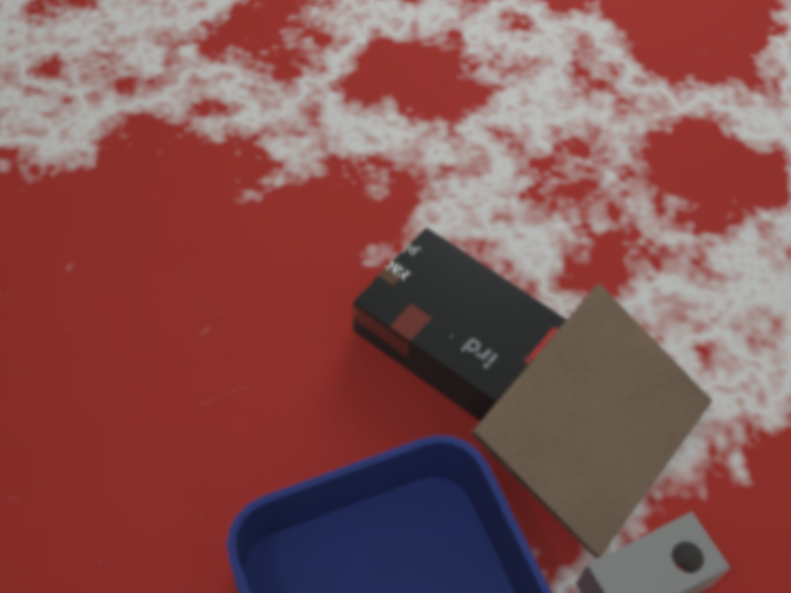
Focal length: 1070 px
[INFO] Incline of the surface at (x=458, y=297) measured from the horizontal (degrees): 0°
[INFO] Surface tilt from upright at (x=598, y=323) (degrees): 67°
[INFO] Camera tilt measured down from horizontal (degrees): 57°
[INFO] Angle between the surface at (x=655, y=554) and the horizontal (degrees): 0°
